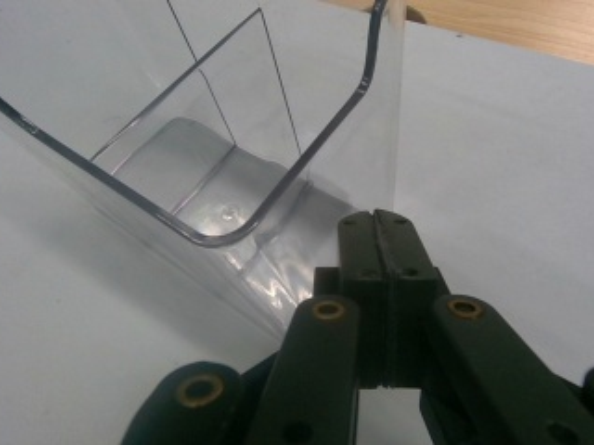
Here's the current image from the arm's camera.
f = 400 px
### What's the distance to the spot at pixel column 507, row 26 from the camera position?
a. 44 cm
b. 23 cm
b

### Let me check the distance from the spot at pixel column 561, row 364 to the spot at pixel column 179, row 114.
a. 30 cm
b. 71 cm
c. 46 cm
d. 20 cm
d

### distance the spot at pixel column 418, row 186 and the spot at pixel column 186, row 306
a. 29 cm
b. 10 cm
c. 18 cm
b

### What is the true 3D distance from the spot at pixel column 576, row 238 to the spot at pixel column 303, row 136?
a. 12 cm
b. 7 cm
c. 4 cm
a

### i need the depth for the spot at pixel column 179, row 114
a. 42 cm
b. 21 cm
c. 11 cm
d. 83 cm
b

